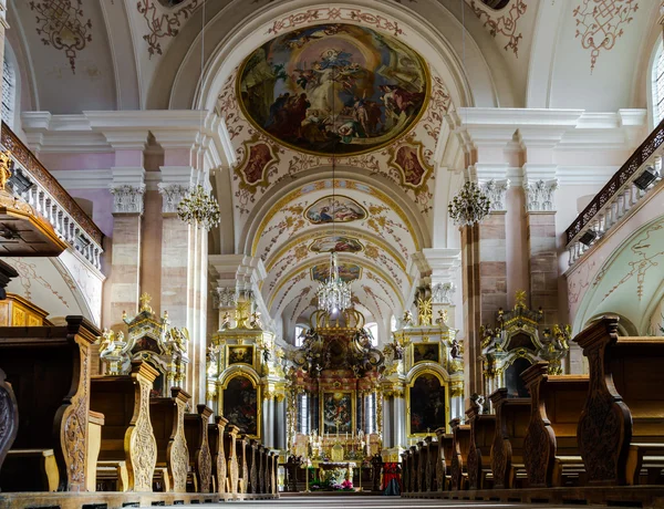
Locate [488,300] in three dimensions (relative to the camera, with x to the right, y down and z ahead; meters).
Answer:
(2.77, 0.81, 16.67)

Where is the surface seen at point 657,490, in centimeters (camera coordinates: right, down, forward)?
(167, 121, 482)

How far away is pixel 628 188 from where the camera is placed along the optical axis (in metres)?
13.9

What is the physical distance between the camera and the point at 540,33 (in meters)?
16.9

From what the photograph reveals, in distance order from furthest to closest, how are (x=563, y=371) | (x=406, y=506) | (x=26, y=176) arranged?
(x=563, y=371) → (x=26, y=176) → (x=406, y=506)

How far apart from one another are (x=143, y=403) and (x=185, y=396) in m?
1.51

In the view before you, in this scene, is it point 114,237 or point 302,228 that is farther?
point 302,228

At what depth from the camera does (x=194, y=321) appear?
1692 centimetres

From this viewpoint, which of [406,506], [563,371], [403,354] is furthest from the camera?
[403,354]

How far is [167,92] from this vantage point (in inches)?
695

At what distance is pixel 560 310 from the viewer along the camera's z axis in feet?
54.4

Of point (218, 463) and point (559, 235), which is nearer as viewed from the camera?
point (218, 463)

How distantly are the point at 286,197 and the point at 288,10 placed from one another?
7.42 meters

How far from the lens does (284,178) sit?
81.5 feet

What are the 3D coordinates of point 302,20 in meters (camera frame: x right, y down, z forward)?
(-0.59, -4.69, 18.89)

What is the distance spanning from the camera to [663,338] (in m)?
6.17

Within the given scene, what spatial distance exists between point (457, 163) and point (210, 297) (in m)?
9.35

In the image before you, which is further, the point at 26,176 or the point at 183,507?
the point at 26,176

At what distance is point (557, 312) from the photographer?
16.5m

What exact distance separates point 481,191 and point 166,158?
18.9 ft

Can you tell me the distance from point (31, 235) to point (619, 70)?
12723 millimetres

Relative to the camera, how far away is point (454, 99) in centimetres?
1836

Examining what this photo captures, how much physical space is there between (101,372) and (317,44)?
9234 mm
